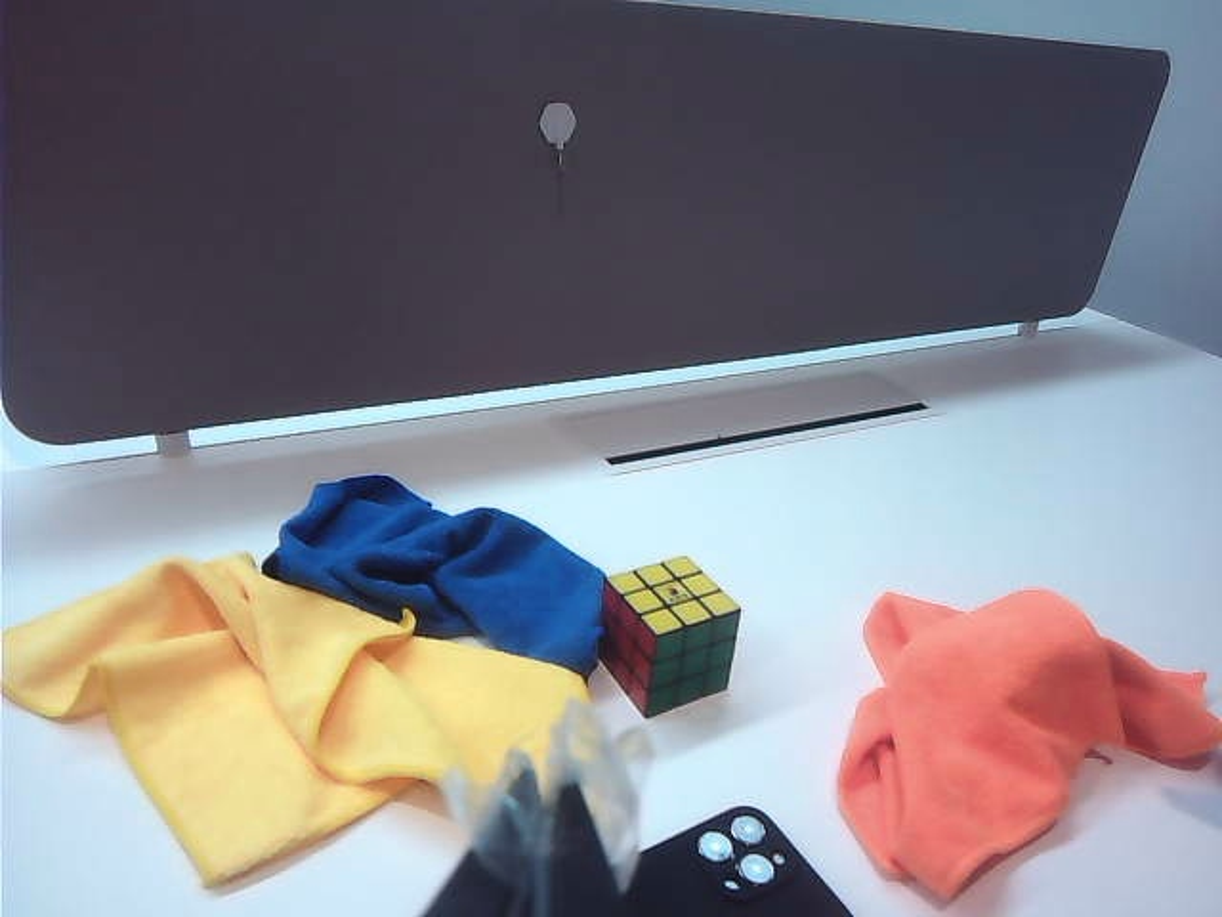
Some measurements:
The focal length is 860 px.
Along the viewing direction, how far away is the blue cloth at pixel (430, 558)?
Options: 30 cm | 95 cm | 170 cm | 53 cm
53 cm
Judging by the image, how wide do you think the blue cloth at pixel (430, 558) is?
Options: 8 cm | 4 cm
8 cm
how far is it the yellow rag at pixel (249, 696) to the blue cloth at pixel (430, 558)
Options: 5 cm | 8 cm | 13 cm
13 cm
